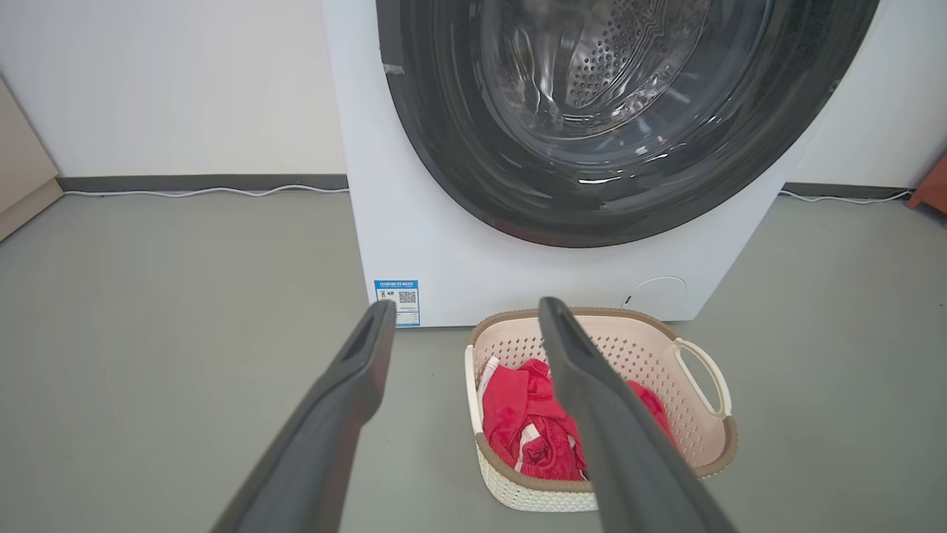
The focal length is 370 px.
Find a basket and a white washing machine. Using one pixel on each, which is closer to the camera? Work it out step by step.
Basket: at (639, 345), depth ≈ 52.3 cm
White washing machine: at (577, 134), depth ≈ 44.7 cm
Comparison: 44.7 < 52.3
Closer to the camera: white washing machine
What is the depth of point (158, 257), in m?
0.733
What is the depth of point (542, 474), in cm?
43.0
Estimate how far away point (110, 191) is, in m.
0.908
